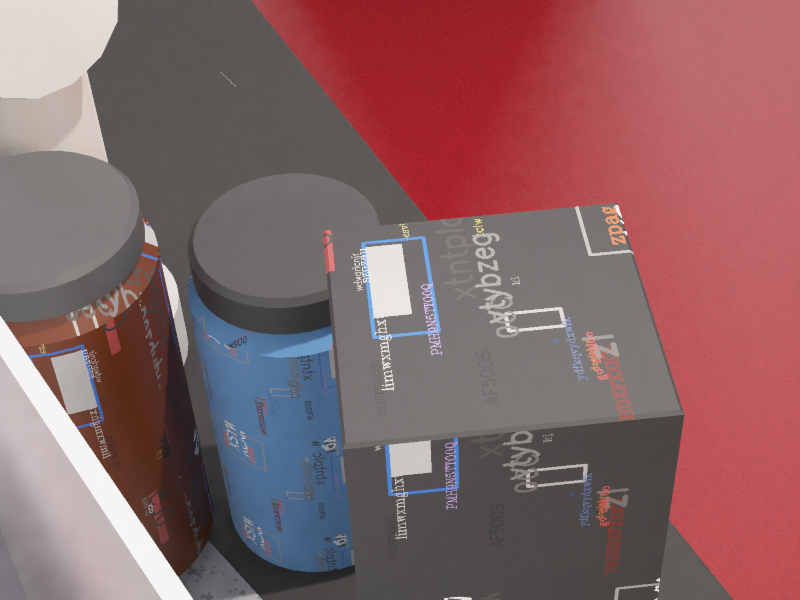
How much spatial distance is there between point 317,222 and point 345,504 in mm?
101

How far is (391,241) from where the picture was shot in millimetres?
343

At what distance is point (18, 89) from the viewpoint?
0.46 meters

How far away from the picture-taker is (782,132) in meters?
1.72

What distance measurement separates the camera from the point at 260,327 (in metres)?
0.42

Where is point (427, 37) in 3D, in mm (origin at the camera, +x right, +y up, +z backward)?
(36, 345, -1896)

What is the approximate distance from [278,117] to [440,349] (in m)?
0.40

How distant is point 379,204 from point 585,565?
0.34m

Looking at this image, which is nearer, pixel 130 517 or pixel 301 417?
pixel 130 517

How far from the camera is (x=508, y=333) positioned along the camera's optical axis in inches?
12.57

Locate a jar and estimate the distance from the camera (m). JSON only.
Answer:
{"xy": [276, 361], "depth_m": 0.428}

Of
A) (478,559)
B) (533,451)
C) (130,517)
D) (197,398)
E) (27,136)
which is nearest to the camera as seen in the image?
(130,517)

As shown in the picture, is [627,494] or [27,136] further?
[27,136]

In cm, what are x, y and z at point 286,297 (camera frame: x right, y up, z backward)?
(-3.3, 0.1, -41.6)

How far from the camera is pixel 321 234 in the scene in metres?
0.43

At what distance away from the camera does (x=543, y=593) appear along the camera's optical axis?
343 mm

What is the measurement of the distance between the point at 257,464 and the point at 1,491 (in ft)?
0.30

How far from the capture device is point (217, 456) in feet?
1.81
